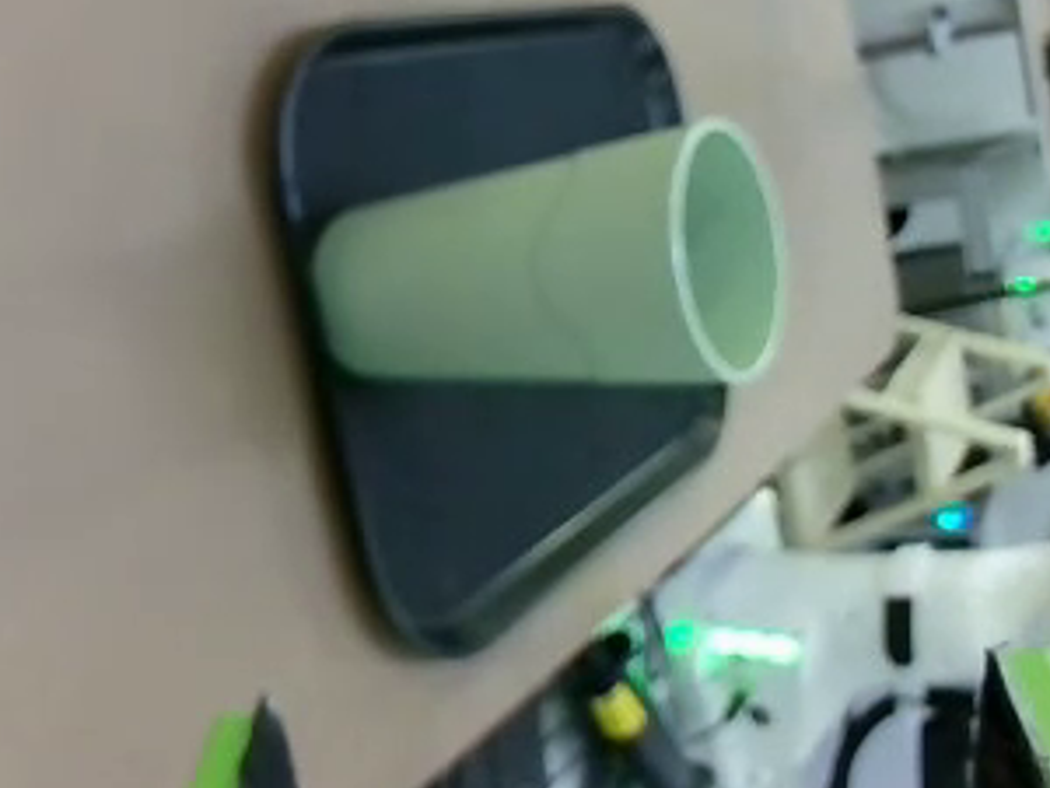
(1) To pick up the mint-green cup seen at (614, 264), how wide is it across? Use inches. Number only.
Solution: 2.9
